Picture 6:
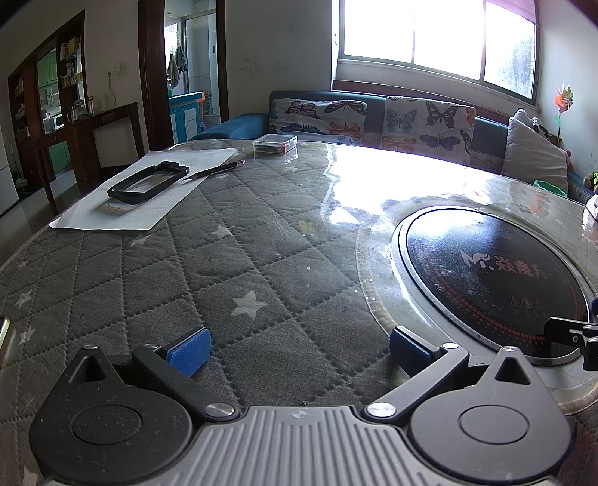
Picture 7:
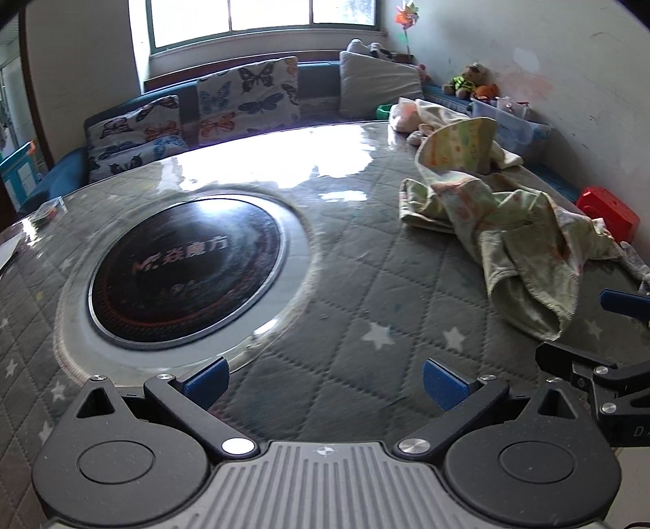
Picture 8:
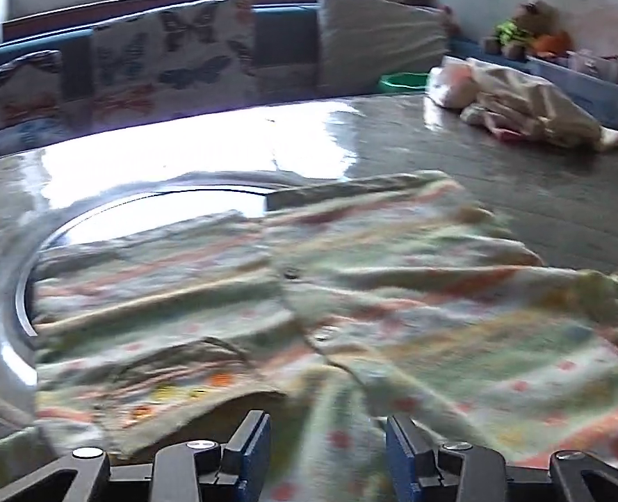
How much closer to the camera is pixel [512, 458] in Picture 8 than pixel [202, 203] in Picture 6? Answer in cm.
10.6 centimeters
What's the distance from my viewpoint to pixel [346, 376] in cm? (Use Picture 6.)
about 13.9 centimeters
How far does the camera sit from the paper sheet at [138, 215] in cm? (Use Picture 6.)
about 28.2 centimeters
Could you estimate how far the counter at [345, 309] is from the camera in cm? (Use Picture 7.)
about 23.8 centimeters
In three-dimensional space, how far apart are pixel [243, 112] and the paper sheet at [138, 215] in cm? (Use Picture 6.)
about 190.2 centimeters
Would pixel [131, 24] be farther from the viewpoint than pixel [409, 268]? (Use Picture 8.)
yes
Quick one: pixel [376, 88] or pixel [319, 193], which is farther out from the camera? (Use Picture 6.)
pixel [376, 88]
